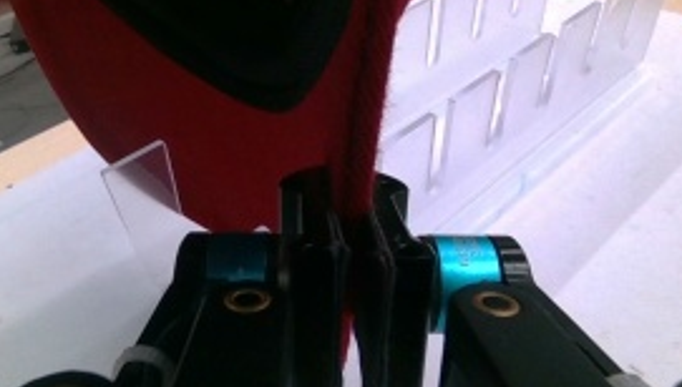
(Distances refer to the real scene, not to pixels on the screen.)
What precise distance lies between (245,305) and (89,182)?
25.2 centimetres

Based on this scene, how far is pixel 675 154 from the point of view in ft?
0.918

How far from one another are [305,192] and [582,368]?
5.6 cm

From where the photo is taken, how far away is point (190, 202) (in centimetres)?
20.6

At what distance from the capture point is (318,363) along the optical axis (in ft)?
0.285

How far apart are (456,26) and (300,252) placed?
25.7cm

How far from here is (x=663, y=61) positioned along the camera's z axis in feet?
1.119

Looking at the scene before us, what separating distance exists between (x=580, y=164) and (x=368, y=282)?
0.223 metres

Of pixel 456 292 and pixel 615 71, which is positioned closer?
pixel 456 292

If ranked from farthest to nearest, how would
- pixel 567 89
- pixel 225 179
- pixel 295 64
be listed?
pixel 567 89 → pixel 225 179 → pixel 295 64

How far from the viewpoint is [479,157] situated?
0.249 metres

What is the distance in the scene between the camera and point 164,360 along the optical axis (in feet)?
0.219

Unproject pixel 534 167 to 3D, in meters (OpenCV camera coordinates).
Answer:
(0.094, -0.013, 0.278)

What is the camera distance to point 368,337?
0.090 meters

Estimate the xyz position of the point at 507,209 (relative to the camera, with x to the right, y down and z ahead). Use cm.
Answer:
(7.5, 0.7, 25.8)

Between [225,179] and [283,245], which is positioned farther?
[225,179]

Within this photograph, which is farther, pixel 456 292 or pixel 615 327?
pixel 615 327

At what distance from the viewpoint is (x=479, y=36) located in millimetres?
329

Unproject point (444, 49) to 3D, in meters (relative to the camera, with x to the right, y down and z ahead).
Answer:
(0.057, -0.081, 0.314)

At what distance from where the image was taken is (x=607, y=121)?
30.1 cm

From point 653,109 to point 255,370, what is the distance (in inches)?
12.22

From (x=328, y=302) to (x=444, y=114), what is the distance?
139mm

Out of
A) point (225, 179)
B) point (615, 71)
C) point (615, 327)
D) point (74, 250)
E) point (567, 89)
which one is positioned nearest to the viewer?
point (225, 179)
